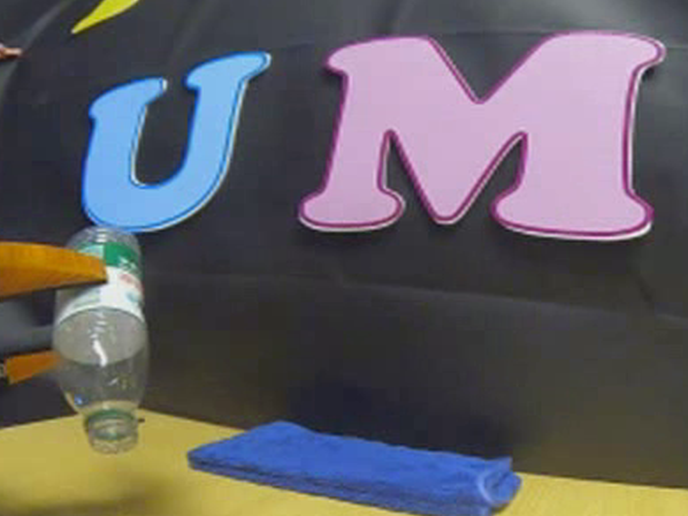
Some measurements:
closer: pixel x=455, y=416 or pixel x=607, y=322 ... Pixel x=607, y=322.
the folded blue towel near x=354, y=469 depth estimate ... 56.8 cm.
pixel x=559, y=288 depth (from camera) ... 55.2 cm.
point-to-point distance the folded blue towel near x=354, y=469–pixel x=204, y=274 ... 37.3 cm.
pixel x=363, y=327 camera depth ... 66.3 cm.
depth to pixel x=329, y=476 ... 54.3 cm.
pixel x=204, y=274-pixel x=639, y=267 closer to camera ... Pixel x=639, y=267.
